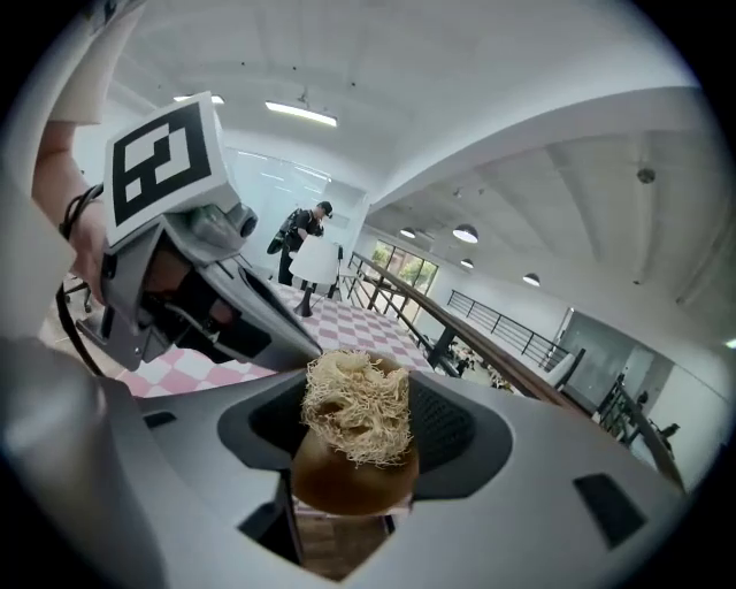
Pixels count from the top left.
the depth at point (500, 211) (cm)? ~340.8 cm
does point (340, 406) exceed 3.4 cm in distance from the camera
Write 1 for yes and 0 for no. 1
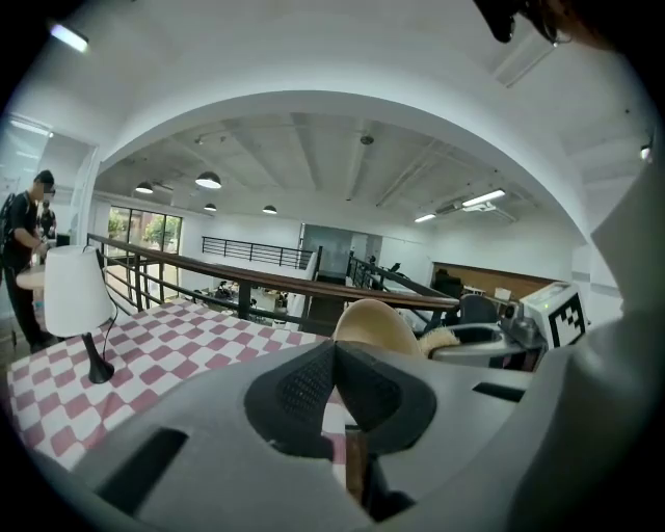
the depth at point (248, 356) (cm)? ~49.0 cm
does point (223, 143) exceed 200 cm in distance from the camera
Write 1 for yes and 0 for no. 1
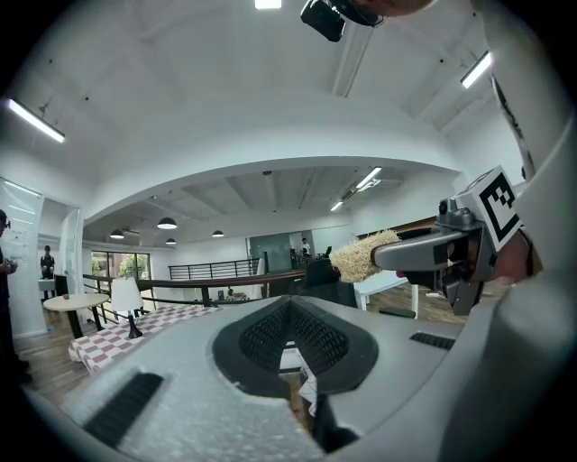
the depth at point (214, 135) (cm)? ~139.1 cm
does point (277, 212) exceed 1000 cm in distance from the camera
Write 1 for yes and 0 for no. 0
